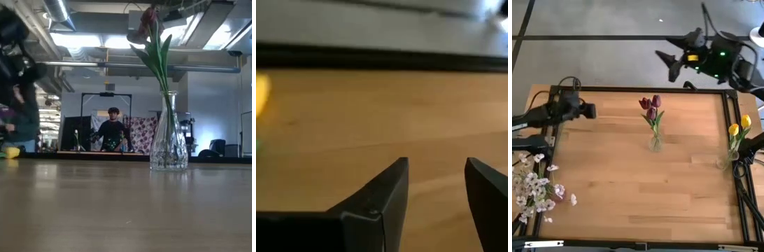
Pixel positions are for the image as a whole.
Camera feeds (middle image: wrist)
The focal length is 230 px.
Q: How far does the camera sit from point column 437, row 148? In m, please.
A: Close to 0.258 meters.
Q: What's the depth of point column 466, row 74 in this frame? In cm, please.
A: 32.3 centimeters from the camera.
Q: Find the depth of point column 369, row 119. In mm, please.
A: Somewhere near 256 millimeters.
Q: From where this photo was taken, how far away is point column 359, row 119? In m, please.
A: It's roughly 0.253 meters from the lens.
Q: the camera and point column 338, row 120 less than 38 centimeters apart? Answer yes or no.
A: Yes
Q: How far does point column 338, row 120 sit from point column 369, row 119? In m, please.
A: It comes to 0.033 meters.
